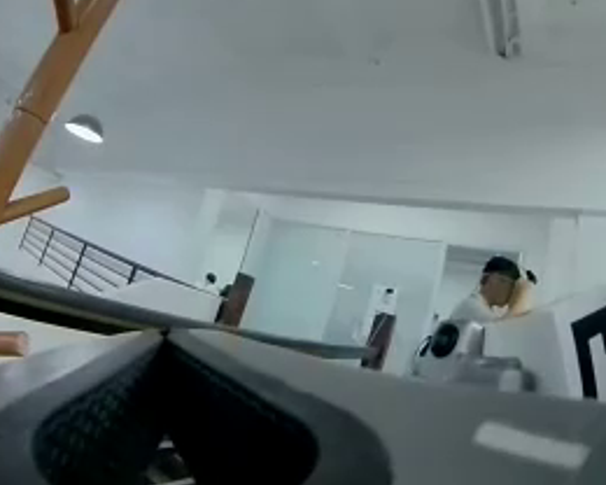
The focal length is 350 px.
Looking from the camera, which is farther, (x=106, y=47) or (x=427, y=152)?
(x=106, y=47)

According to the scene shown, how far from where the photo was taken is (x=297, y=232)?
210.83 inches

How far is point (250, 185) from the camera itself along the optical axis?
3588mm

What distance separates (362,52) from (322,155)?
1.081m

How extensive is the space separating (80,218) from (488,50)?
5857 mm

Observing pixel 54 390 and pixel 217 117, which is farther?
pixel 217 117

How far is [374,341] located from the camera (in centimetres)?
281.1

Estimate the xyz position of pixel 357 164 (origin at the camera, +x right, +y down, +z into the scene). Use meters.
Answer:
(0.500, -0.671, 3.194)

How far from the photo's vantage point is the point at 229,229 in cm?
537.4

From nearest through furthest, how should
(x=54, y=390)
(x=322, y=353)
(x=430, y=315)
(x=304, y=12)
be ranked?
1. (x=54, y=390)
2. (x=322, y=353)
3. (x=304, y=12)
4. (x=430, y=315)

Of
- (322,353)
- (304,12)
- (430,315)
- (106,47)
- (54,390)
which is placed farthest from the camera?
(430,315)

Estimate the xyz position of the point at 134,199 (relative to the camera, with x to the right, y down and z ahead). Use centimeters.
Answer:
(-244.8, -58.1, 474.5)

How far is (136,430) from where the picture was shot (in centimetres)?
8.7

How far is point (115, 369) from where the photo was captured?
0.251 ft

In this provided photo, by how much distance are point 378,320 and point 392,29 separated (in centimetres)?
238.8

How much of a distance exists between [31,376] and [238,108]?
4.068m

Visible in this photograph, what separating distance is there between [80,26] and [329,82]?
3525 mm

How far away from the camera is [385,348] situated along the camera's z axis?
283.1cm

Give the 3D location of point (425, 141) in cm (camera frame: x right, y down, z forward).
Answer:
(105.1, -80.0, 299.1)

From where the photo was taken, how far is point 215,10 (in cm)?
283.3

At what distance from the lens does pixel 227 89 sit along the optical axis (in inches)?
152.29

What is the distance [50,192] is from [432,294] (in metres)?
4.670

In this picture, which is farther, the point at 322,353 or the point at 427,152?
the point at 427,152
